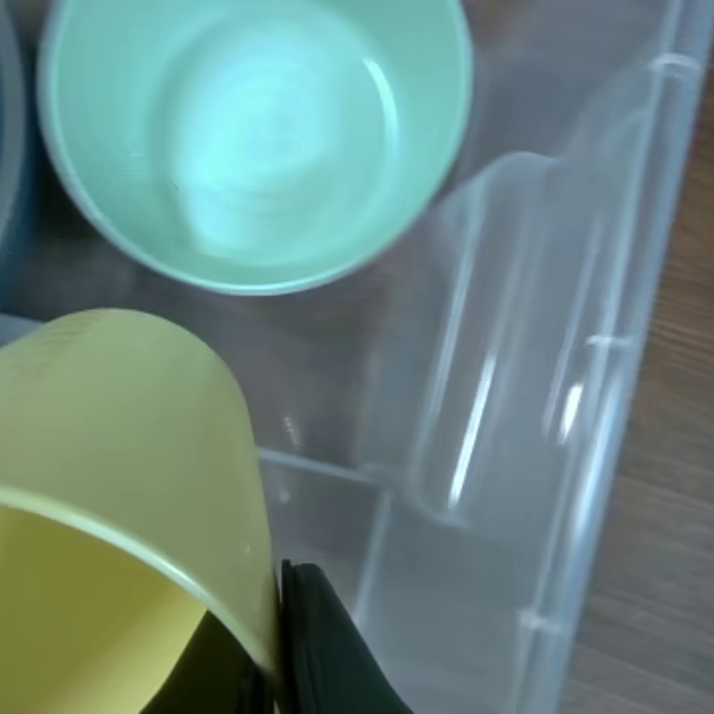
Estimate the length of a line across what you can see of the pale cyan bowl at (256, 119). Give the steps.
Physical size ~ 12.1 cm
Opposite edges: (48, 147), (457, 147)
Apparent size = 457 - 48 = 409 px
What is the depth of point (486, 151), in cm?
24.7
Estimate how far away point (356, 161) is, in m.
0.225
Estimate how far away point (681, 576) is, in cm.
24.0
